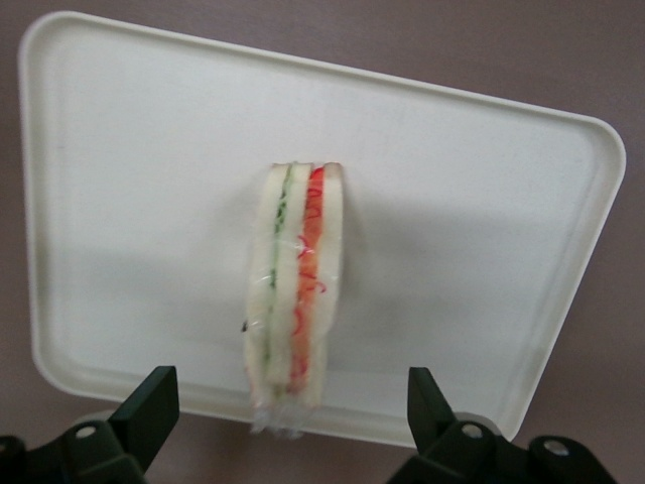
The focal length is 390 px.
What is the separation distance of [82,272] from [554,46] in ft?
1.155

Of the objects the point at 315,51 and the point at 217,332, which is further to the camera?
the point at 217,332

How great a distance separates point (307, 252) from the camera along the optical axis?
0.223 metres

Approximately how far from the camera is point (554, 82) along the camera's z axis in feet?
0.801

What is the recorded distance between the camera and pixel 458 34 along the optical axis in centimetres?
23.7

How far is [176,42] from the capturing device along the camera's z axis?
0.239 meters

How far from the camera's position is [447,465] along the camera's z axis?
8.7 cm

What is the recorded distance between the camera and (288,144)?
0.257m

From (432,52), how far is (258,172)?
0.133m

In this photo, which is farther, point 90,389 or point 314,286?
point 90,389

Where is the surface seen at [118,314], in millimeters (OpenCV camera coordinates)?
(-157, 51, 295)

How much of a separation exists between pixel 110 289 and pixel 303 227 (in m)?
0.163

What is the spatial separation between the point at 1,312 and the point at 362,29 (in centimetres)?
33.0

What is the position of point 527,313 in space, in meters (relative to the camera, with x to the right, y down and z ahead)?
(0.152, 0.049, 0.291)

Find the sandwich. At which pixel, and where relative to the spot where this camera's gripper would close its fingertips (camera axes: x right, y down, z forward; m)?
(294,314), offset (-0.004, -0.018, 0.041)

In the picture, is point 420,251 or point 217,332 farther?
point 217,332

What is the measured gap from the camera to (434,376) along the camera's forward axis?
1.012ft

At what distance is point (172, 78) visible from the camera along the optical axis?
0.246 meters
